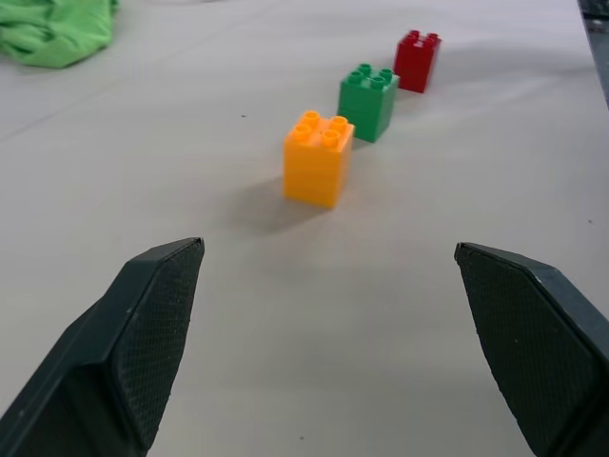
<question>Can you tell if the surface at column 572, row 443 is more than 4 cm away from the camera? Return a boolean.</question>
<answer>True</answer>
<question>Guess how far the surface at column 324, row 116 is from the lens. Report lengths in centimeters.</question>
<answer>27.9</answer>
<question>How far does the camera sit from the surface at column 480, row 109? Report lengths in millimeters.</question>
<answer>288</answer>
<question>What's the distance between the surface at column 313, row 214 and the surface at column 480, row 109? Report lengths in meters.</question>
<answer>0.179</answer>
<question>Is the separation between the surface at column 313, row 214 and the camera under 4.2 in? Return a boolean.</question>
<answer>False</answer>
